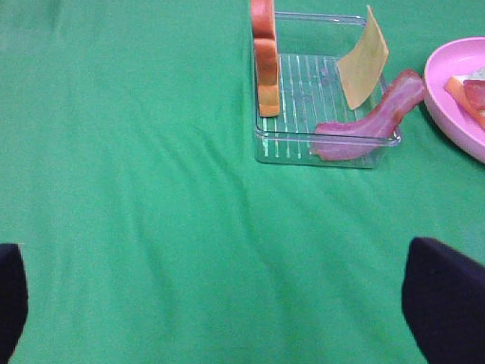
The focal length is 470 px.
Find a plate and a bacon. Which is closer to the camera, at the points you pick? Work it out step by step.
Plate: at (464, 56), depth ≈ 56.4 cm
Bacon: at (404, 92), depth ≈ 43.0 cm
Comparison: 43.0 < 56.4
Answer: bacon
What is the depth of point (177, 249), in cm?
39.8
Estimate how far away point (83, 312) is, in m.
0.360
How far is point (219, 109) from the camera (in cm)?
50.9
